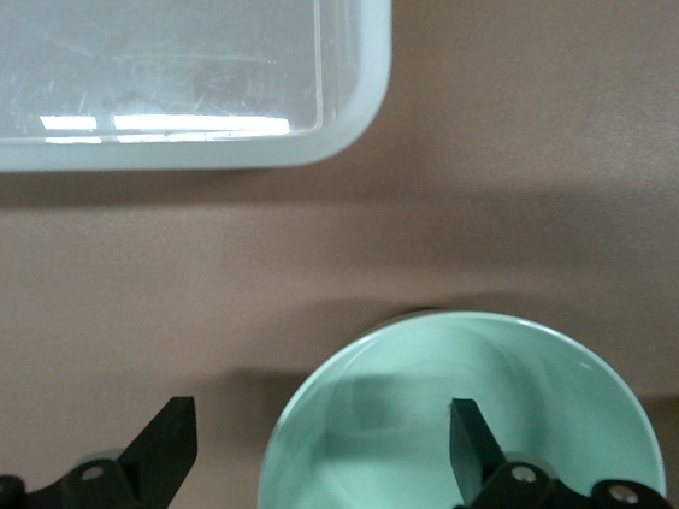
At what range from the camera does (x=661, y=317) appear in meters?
0.169

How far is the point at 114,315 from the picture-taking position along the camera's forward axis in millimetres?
174

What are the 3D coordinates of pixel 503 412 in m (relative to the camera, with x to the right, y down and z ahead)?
(0.062, 0.059, 0.173)

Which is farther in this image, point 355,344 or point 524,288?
point 524,288

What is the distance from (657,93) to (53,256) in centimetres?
22.3

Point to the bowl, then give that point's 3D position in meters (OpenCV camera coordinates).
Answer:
(383, 463), at (0.017, 0.080, 0.177)

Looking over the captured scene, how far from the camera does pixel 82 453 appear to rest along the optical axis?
0.596 ft

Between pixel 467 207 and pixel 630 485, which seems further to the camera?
pixel 467 207

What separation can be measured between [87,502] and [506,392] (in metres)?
0.137

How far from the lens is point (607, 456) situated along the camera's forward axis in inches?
5.90

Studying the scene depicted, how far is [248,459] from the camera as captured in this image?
180 mm

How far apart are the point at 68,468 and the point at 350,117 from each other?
188 millimetres

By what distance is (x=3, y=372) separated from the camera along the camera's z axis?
7.01 inches

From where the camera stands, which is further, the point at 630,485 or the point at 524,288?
the point at 524,288

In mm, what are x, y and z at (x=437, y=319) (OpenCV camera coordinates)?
(33, 22, 156)

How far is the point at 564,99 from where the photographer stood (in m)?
0.159

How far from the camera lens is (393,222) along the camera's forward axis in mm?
167

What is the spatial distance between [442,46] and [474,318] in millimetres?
93
